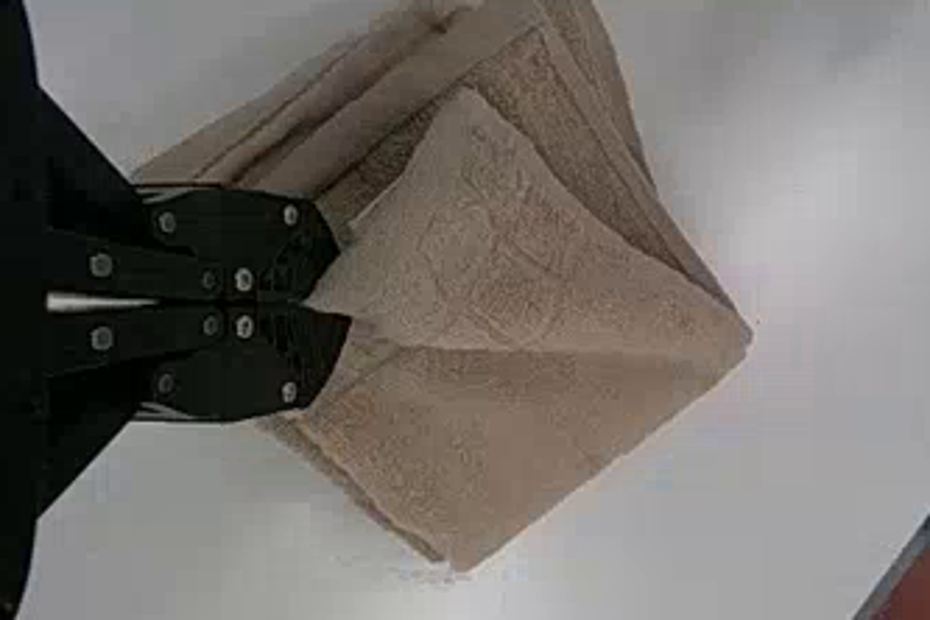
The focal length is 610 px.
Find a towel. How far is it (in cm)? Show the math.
Position in the image: (582, 372)
Edges: (343, 47), (568, 493)
Size in the image = sqrt((568 - 343)^2 + (493 - 47)^2) = 500 px
Actual size: about 21.1 cm
Depth = focal length * actual size / size in the image = 610 * 21.1 / 500 = 25.7 cm
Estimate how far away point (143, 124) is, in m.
0.211
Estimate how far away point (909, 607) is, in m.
1.915
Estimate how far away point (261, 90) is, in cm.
22.4
